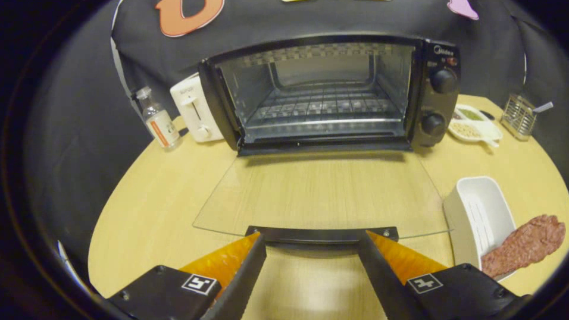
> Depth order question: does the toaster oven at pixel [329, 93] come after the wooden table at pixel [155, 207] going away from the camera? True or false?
True
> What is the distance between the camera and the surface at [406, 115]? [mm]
About 228 mm
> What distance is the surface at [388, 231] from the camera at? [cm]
About 15.6 cm
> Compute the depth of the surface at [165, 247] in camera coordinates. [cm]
About 21.2 cm
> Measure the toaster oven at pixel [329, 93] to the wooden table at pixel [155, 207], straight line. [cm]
About 45.2 cm
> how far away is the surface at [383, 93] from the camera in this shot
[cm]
About 33.7 cm
